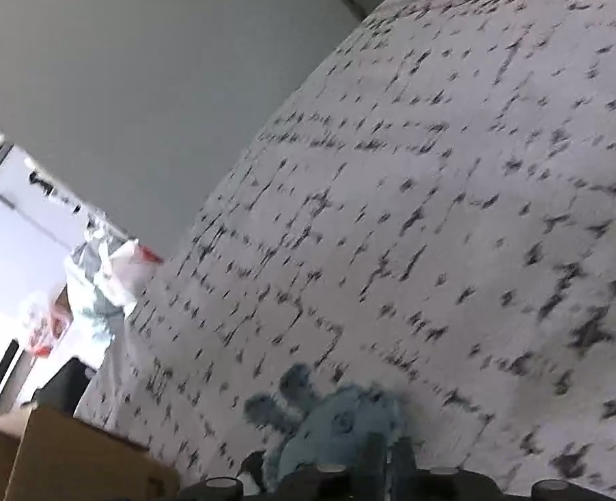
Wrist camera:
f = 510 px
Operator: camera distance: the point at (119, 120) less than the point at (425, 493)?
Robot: No.
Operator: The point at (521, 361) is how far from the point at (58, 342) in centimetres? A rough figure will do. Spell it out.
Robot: Two hundred forty-three centimetres.
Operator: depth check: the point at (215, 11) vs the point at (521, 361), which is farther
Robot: The point at (215, 11).
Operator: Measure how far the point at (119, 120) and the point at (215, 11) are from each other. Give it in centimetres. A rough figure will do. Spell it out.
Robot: Thirty-eight centimetres.
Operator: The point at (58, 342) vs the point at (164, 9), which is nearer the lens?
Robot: The point at (164, 9).
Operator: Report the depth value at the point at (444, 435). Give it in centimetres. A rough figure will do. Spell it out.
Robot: Seventeen centimetres.
